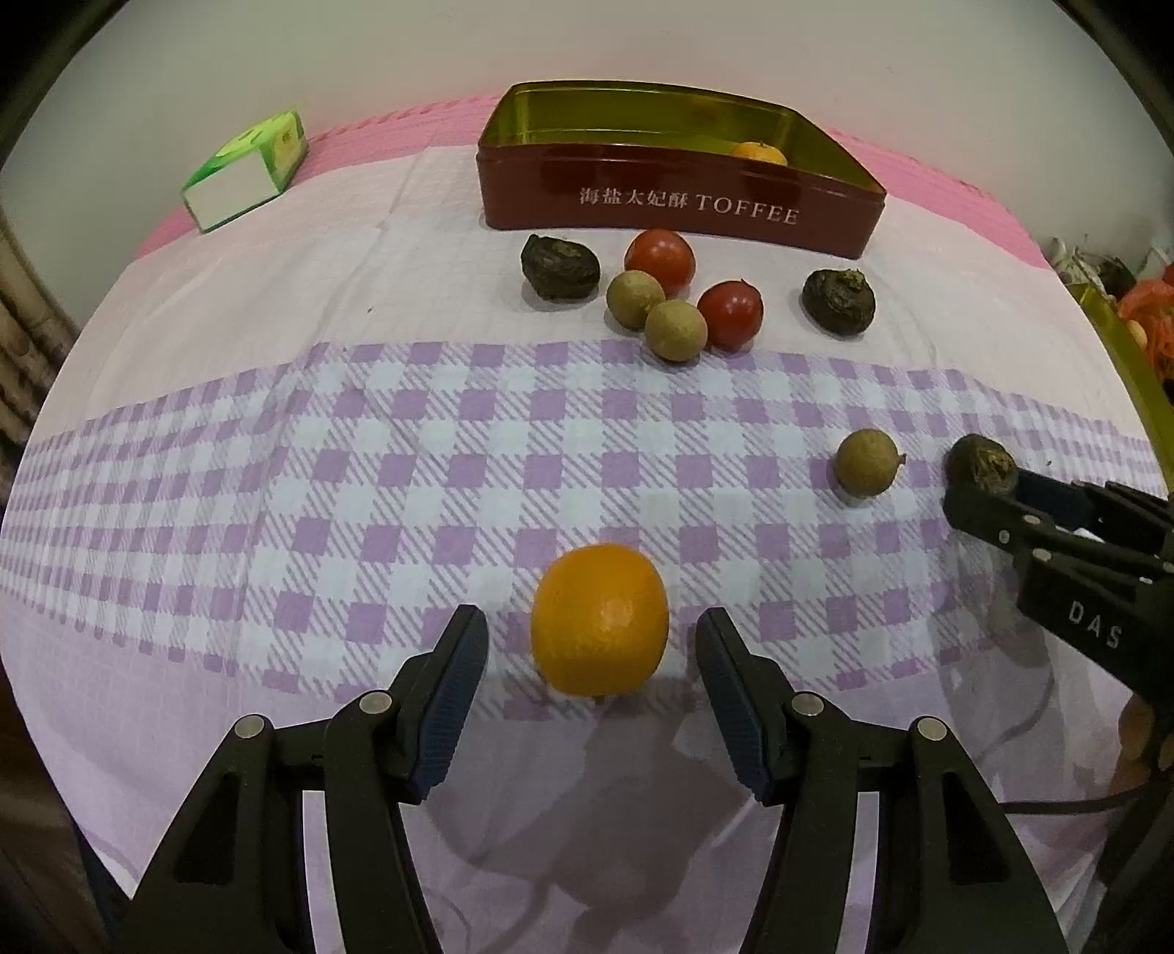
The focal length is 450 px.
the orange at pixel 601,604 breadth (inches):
1.3
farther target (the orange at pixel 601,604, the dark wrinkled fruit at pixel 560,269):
dark wrinkled fruit
